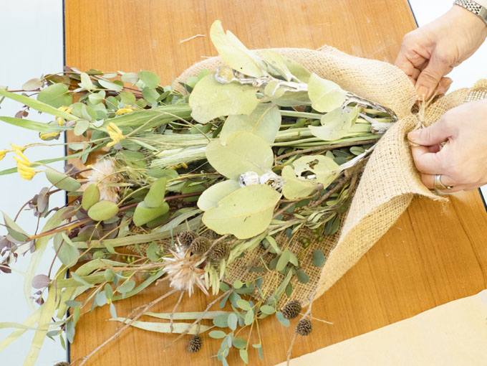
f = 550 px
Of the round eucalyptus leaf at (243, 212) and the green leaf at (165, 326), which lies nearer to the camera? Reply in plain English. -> In the depth comparison of the round eucalyptus leaf at (243, 212) and the green leaf at (165, 326), the closer one is the round eucalyptus leaf.
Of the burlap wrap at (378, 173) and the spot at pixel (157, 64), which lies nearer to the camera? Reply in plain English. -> In the depth comparison of the burlap wrap at (378, 173) and the spot at pixel (157, 64), the closer one is the burlap wrap at (378, 173).
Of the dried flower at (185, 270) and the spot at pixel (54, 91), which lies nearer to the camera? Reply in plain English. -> In the depth comparison of the dried flower at (185, 270) and the spot at pixel (54, 91), the closer one is the dried flower at (185, 270).
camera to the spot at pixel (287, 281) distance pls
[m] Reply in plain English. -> The depth of the spot at pixel (287, 281) is 0.922 metres.
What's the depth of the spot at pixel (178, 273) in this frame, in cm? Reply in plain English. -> The depth of the spot at pixel (178, 273) is 82.5 centimetres.
